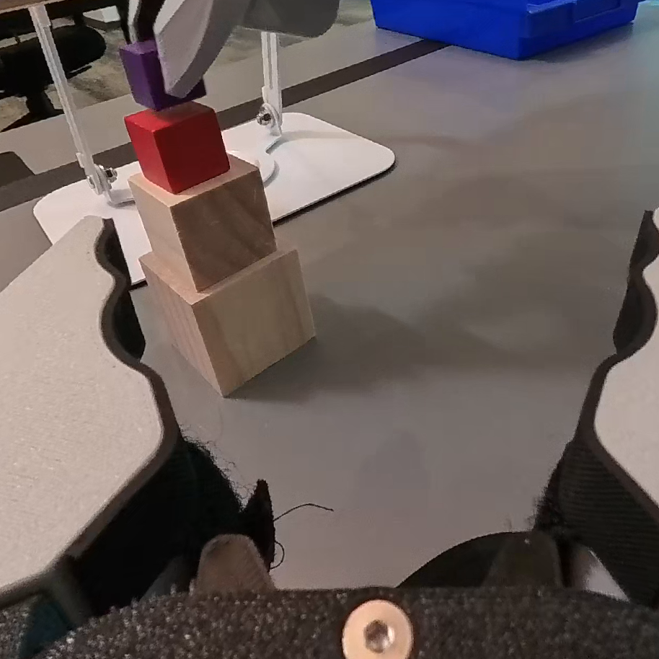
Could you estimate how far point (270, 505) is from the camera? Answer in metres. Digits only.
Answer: 0.216
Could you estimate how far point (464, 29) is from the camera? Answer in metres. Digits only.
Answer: 0.575
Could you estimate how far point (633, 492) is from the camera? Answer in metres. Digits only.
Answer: 0.066
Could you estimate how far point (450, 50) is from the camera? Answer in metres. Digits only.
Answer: 0.593
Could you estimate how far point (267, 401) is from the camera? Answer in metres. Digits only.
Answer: 0.254
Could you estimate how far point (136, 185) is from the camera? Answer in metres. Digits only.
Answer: 0.225
